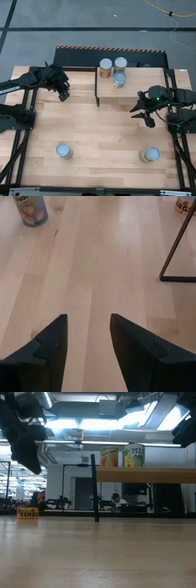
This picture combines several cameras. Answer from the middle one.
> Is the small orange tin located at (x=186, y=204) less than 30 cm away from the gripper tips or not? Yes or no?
No
